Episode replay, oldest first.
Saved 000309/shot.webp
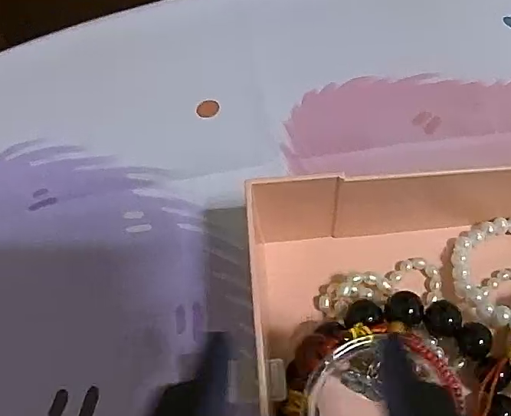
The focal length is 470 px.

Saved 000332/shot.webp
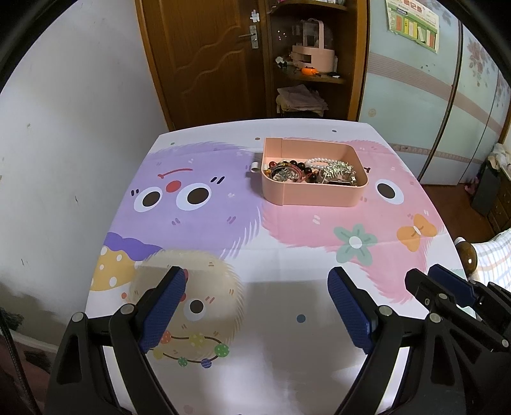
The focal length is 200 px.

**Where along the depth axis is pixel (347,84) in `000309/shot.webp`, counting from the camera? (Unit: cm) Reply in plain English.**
Looking through the camera, pixel (347,84) in `000309/shot.webp` is about 25.1 cm away.

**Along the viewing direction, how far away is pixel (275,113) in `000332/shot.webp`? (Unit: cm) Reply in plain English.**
Pixel (275,113) in `000332/shot.webp` lies at roughly 143.0 cm from the camera.

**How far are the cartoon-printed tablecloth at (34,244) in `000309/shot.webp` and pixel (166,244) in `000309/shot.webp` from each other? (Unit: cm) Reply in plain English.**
The 3D distance between the cartoon-printed tablecloth at (34,244) in `000309/shot.webp` and pixel (166,244) in `000309/shot.webp` comes to 7.3 cm.

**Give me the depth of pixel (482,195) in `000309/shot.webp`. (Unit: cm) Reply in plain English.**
Pixel (482,195) in `000309/shot.webp` is at a depth of 17.7 cm.

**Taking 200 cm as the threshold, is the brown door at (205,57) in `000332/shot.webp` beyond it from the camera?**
no

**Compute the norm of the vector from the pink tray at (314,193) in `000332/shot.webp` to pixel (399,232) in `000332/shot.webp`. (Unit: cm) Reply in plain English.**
The direct distance between the pink tray at (314,193) in `000332/shot.webp` and pixel (399,232) in `000332/shot.webp` works out to 16.3 cm.

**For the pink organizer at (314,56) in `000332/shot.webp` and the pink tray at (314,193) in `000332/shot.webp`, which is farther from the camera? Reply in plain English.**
Between the pink organizer at (314,56) in `000332/shot.webp` and the pink tray at (314,193) in `000332/shot.webp`, the greater distance from the camera belongs to the pink organizer.

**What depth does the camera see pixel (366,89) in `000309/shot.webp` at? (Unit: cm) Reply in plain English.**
In camera coordinates, pixel (366,89) in `000309/shot.webp` has a depth of 24.8 cm.

